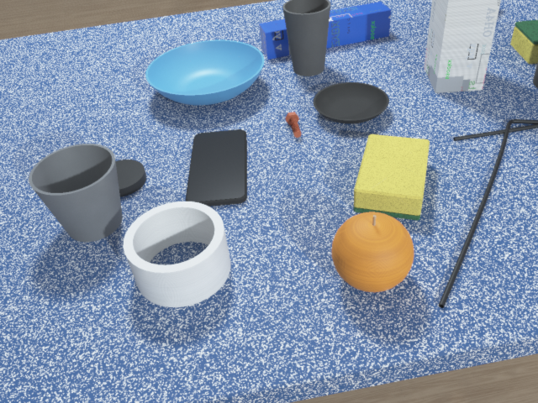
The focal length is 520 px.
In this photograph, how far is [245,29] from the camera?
0.944m

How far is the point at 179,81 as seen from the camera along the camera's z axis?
0.796 m

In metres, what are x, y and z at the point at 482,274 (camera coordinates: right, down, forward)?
(0.195, 0.067, 0.474)

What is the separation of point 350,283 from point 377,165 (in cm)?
16.0

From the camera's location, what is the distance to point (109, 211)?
0.537 meters

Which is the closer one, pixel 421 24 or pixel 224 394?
pixel 224 394

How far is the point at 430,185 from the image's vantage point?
57.3 cm

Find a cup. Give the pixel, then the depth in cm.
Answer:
(307, 34), 73.9 cm

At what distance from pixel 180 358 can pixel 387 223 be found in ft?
0.686

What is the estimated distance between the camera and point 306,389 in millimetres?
416

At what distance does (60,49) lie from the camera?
948mm

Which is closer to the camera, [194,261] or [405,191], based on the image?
[194,261]

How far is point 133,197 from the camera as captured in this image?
60.1cm

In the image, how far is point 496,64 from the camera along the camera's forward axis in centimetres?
76.9

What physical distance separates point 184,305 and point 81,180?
20.3cm

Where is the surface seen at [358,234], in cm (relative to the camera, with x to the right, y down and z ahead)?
(7.5, 2.8, 43.6)

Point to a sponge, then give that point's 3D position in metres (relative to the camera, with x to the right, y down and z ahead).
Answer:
(392,176), at (0.129, -0.026, 0.541)

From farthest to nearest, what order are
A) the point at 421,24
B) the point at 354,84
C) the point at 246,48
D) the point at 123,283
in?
1. the point at 421,24
2. the point at 246,48
3. the point at 354,84
4. the point at 123,283

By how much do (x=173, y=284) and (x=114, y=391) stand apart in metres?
0.097
